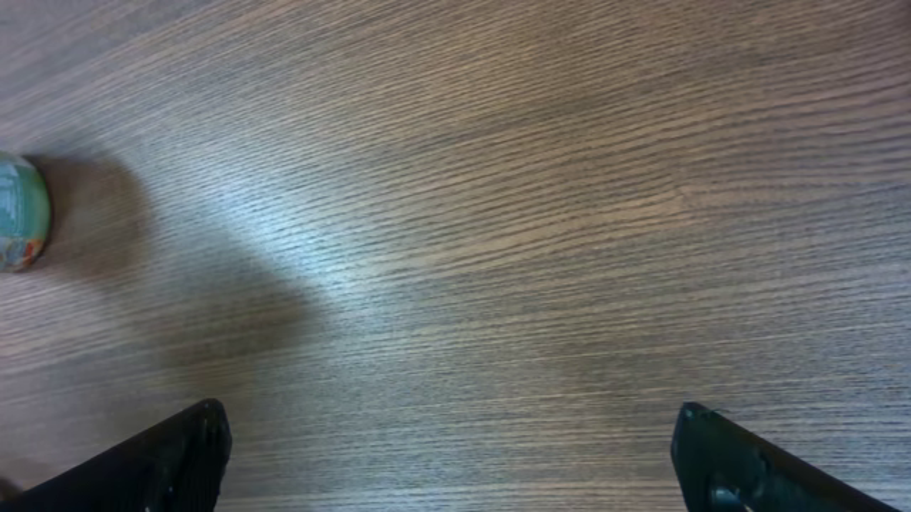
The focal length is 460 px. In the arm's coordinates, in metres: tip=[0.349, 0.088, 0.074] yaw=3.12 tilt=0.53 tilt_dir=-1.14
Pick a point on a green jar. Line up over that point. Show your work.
Green jar: pixel (23, 191)
Going straight down, the gripper lands at: (507, 354)
Offset right in the image ~ -0.246 m
Offset up in the image ~ 0.073 m
Image right, in the arm's axes = (cos(yaw), sin(yaw)) = (cos(3.12), sin(3.12)) = (-1.000, 0.022)
Image up, in the arm's axes = (-sin(yaw), cos(yaw)) = (-0.022, -1.000)
Move = offset right * image right + offset up * image up = -0.246 * (-1.000, 0.022) + 0.073 * (-0.022, -1.000) = (0.244, -0.078) m
New position = tip + move = (0.349, 0.088) + (0.244, -0.078) = (0.593, 0.010) m
Length of the move = sqrt(0.244**2 + (-0.078)**2) = 0.256 m
Lined up already (within 0.02 m)? 0.256 >= 0.02, so no
